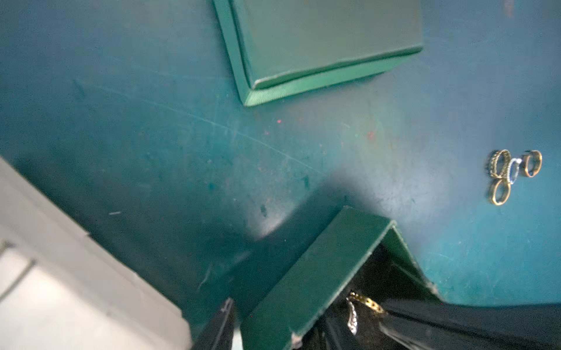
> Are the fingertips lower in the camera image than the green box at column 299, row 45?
yes
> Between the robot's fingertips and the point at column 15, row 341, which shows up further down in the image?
the point at column 15, row 341
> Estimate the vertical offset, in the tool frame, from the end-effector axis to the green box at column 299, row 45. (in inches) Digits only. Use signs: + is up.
3.9
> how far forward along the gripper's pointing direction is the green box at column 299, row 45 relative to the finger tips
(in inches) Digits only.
0.9
